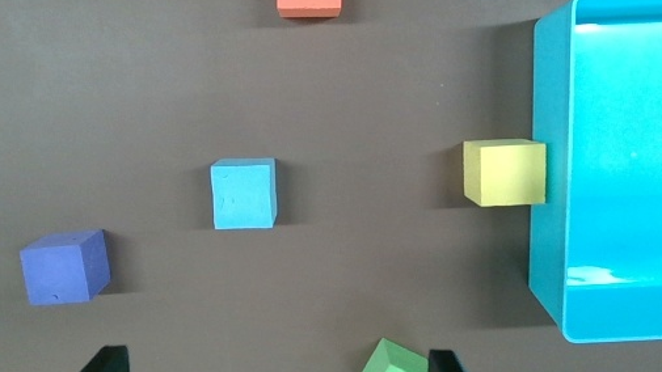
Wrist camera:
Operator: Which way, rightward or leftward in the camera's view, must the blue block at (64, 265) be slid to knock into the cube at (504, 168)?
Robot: rightward
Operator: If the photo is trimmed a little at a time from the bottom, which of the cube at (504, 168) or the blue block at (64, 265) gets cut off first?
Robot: the blue block
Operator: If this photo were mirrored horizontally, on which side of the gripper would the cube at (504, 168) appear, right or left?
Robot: left
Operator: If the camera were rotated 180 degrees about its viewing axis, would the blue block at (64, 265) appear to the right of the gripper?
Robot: yes
